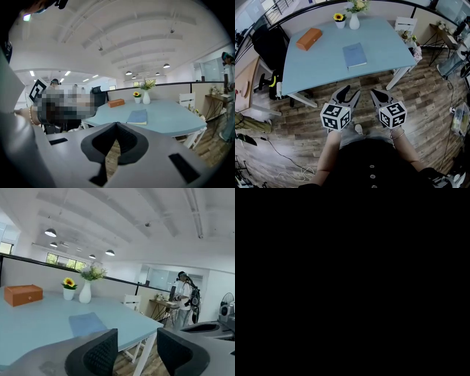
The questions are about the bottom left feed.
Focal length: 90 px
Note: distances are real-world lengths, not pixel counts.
Estimate the distance that separates point (68, 240) and point (104, 217). Roughly is fine. Spell it out.
Answer: three hundred thirty-three centimetres
I want to know how far point (80, 326) is from the camera. Roughly is fine. Spell it out.
Answer: forty centimetres
Given point (202, 246) and the book at (86, 325), return the one farther from the camera.
Answer: point (202, 246)
Please compute the straight-line distance between the book at (86, 325) and point (114, 342). Roughly is fine. Spell it out.
Answer: forty centimetres
Need to know the nearer one: point (104, 217) or point (169, 330).
Answer: point (169, 330)
What's the z-distance of point (188, 267) from the camera? Roughly is fine. Spell it out.
Answer: two hundred sixty-nine centimetres
